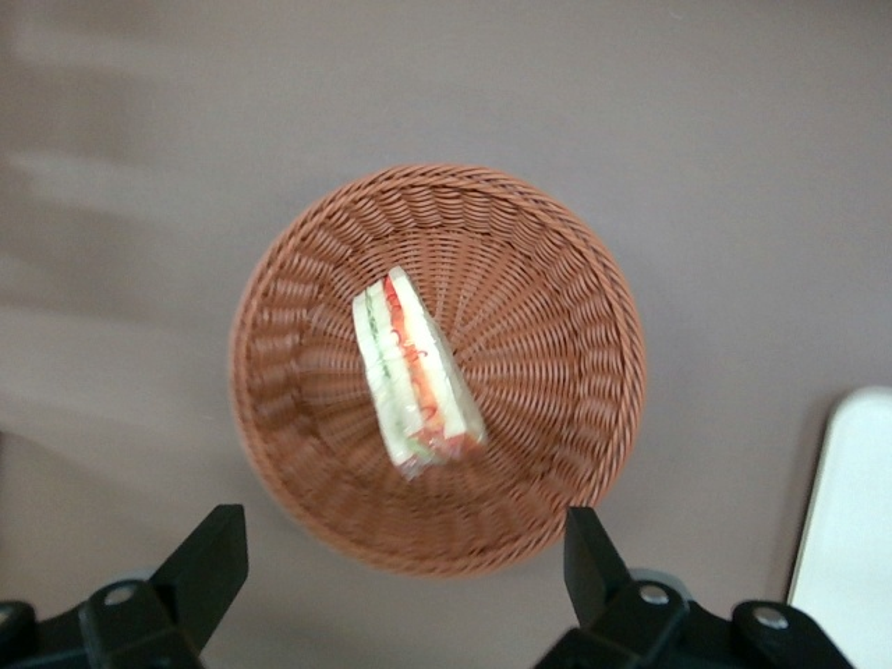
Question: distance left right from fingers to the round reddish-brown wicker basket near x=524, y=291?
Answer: Approximately 7 cm right.

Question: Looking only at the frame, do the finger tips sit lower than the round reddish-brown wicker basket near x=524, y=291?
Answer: Yes.

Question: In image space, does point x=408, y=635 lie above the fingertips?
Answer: No.

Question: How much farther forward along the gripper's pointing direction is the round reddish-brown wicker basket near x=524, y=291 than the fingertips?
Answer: 26 cm in the pointing direction.

